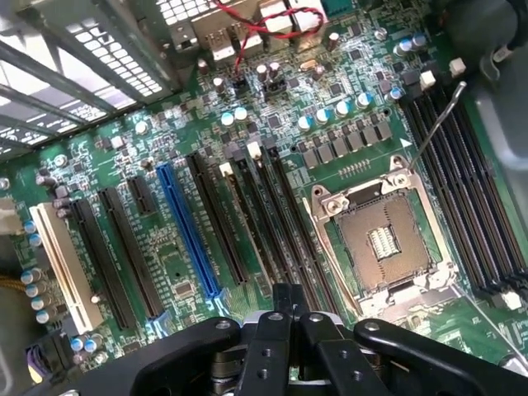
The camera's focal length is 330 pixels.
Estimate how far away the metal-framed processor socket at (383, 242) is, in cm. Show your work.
Real size ≈ 8.1 cm
Endpoints: (360, 185), (407, 300)
Apparent size = √((407 - 360)² + (300 - 185)²) = 124 px
Depth = focal length · real size / apparent size = 330 · 8.1 / 124 = 21.6 cm
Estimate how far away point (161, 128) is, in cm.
21.7
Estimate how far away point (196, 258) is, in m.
0.206
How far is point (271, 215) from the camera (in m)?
0.214
